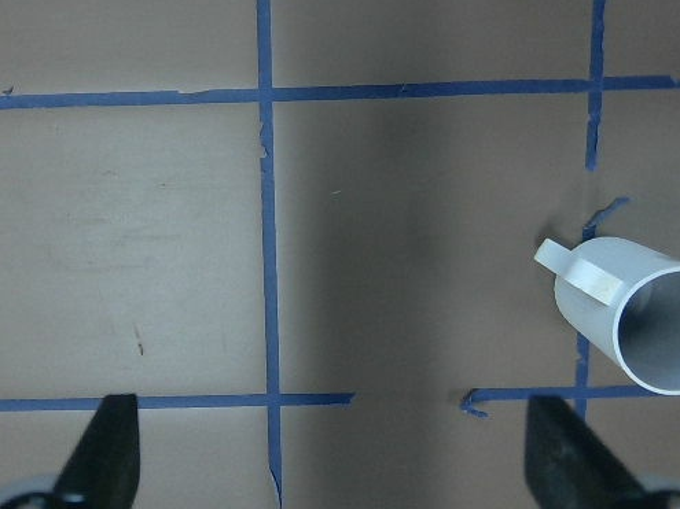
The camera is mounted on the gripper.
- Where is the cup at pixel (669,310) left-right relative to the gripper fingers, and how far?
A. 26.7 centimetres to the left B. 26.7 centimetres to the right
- B
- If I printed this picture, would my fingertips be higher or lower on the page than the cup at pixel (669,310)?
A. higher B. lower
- B
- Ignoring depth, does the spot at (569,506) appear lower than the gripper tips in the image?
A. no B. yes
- B
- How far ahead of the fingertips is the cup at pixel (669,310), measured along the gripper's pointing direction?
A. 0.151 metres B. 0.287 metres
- B
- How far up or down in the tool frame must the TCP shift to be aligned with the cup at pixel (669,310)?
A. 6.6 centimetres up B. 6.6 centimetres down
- B
